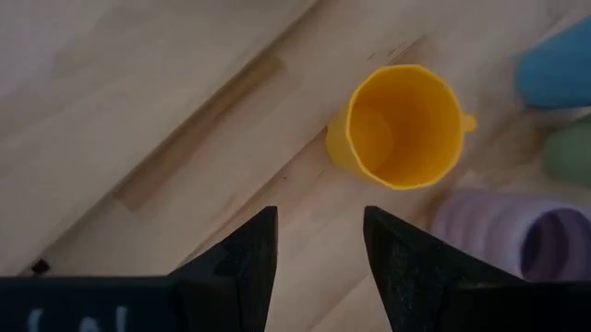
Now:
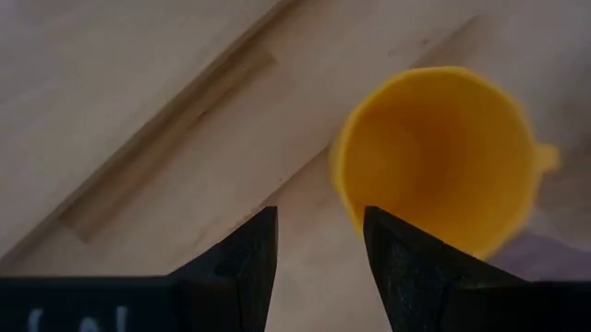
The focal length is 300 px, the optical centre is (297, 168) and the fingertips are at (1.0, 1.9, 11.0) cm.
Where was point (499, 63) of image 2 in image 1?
[443, 65]
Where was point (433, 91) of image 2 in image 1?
[401, 82]
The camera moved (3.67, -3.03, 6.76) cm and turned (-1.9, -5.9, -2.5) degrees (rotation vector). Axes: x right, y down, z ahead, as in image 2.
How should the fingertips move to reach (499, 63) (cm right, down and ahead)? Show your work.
In image 1: (443, 65)
Lens distortion: small
With the camera's turn undone = (443, 65) rotated by (1.9, 5.9, 2.5) degrees = (491, 55)
Shift in x = 491 - 499 = -8 px, too small to triangulate
Estimated depth ≈ 22.4 cm
Right of the camera ≈ 15.2 cm
Down from the camera ≈ -8.0 cm
Offset = (right, down, depth) - fingertips = (15.2, -8.0, 22.4) - (1.0, 1.9, 11.0) = (14.2, -9.9, 11.4) cm
Is that point where the fingertips would close? no
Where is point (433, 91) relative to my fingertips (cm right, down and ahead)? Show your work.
In image 1: (401, 82)
Lens distortion: small, but there's too little parallax to triangulate reliably
Estimated depth ≈ 14.7 cm
Right of the camera = (x - centre x) × depth / focal length = (433 - 297) × 14.7 / 300 = 6.7 cm
Down from the camera = (y - centre y) × depth / focal length = (91 - 168) × 14.7 / 300 = -3.8 cm
Offset = (right, down, depth) - fingertips = (6.7, -3.8, 14.7) - (1.0, 1.9, 11.0) = (5.7, -5.7, 3.7) cm
Is that point where the fingertips would close? no
